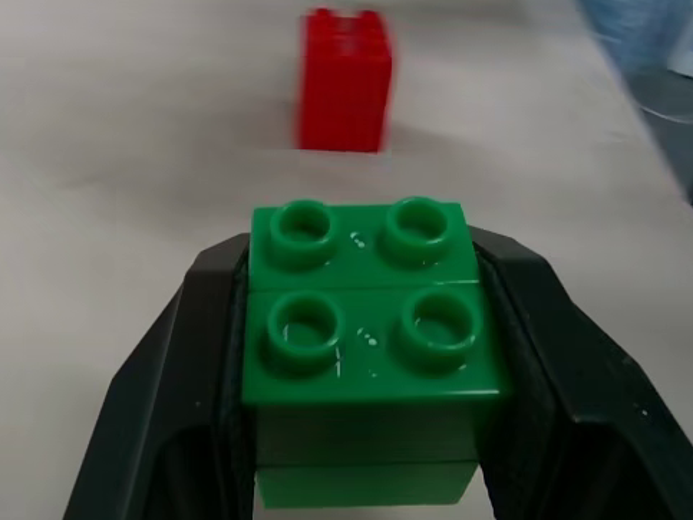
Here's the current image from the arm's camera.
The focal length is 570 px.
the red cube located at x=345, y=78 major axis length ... 1.9 in
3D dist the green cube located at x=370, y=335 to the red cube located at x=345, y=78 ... 5.3 in
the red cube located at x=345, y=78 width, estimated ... 1.2 in
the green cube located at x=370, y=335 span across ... 1.2 in
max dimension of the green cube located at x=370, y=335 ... 1.8 in
